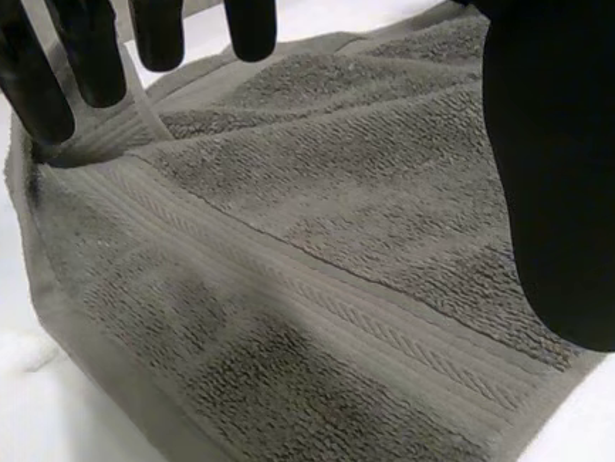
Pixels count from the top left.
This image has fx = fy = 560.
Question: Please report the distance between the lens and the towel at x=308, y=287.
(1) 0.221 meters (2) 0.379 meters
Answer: (1)

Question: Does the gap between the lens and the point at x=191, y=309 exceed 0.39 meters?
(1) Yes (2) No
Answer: (2)

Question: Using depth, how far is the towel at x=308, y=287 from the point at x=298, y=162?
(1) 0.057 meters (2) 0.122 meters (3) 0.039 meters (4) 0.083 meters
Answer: (4)

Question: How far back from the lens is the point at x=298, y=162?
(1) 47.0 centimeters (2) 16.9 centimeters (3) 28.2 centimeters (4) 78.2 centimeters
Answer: (3)

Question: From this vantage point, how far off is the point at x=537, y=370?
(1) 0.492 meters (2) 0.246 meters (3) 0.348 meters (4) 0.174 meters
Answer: (4)

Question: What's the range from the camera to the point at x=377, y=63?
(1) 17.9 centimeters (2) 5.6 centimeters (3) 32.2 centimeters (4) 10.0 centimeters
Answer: (3)

